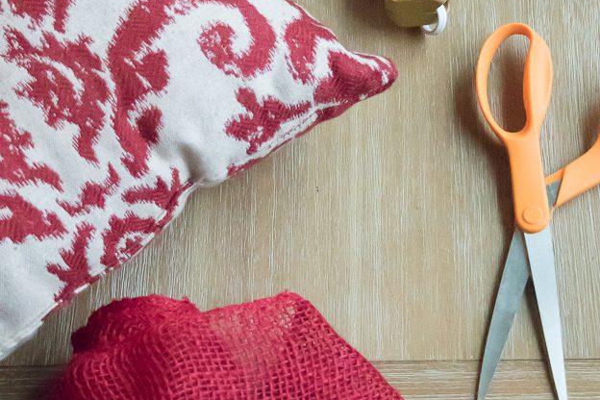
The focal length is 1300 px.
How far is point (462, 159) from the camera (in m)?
0.714
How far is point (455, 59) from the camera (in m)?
0.727
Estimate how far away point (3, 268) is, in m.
0.593
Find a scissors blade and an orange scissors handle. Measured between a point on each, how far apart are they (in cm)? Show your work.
Scissors blade: at (507, 302), depth: about 68.2 cm
Orange scissors handle: at (531, 129), depth: about 69.8 cm
Gap across the image: about 9.3 cm
Depth gap = 69.8 - 68.2 = 1.6 cm
Distance = sqrt(gap across the image^2 + depth gap^2) = sqrt(9.3^2 + 1.6^2) = 9.4 cm
